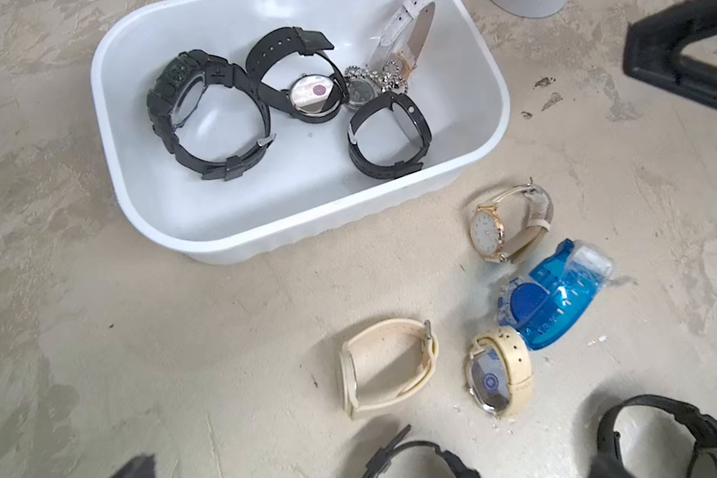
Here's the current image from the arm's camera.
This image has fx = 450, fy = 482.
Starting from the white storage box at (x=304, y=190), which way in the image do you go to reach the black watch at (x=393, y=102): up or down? Up
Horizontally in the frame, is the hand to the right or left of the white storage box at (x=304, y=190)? Right
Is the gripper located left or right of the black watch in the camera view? Left
